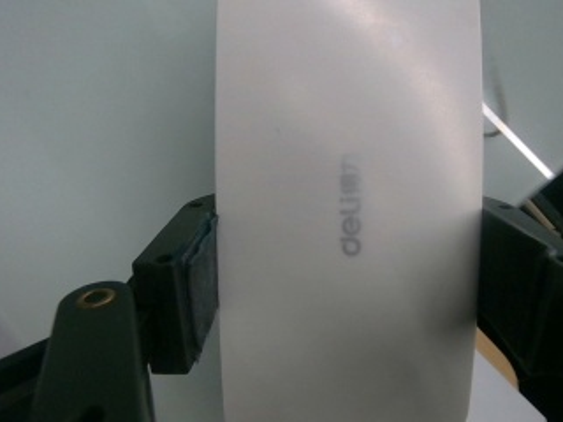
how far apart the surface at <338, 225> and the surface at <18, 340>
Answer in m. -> 0.134 m
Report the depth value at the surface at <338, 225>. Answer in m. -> Roughly 0.090 m.
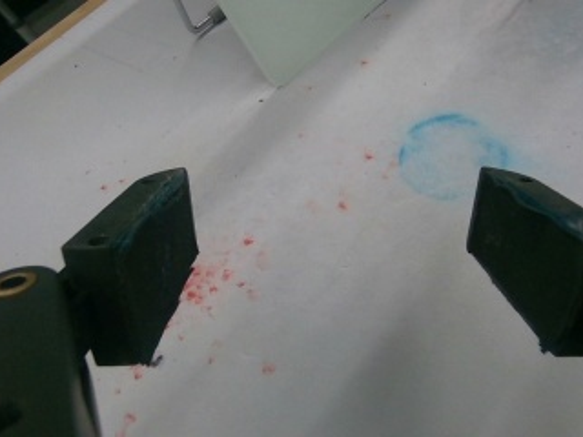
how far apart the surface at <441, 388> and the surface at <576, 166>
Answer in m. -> 0.102 m
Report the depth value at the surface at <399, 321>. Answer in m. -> Roughly 0.139 m.
